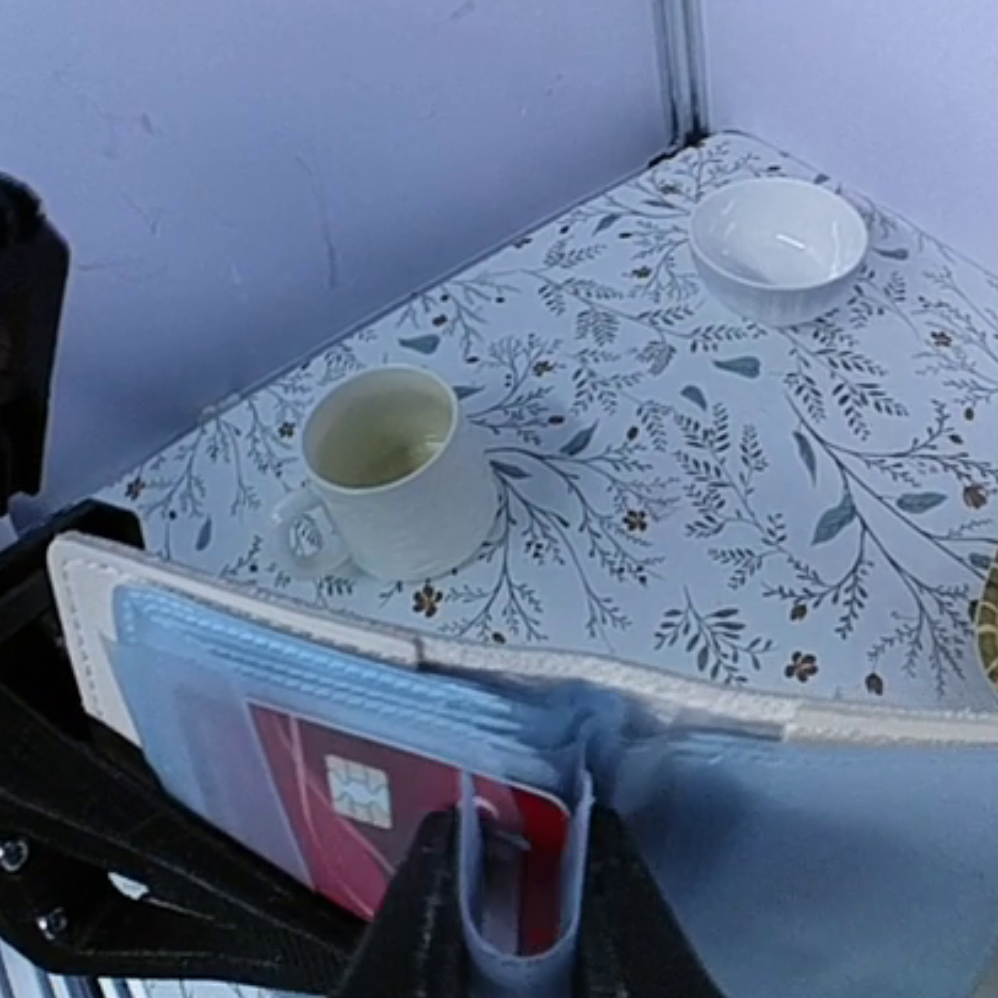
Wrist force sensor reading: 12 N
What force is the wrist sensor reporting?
The wrist force sensor reports 12 N.
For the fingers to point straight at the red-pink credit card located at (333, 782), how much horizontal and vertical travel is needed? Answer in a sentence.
The offset is 0.023m to the left and 0.005m up.
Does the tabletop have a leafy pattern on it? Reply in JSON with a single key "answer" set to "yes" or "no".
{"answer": "yes"}
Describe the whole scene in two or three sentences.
A white surface printed with leaves, branches and small flowers sits in a corner between pale walls, with a mug and a white bowl on it. In the foreground, black gripper fingers pinch part of an open holder with clear bluish plastic sleeves and a pale border, with a red-pink chip card inside. Part of a patterned yellow-green object shows at the right edge.
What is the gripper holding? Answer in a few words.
A clear plastic card sleeve
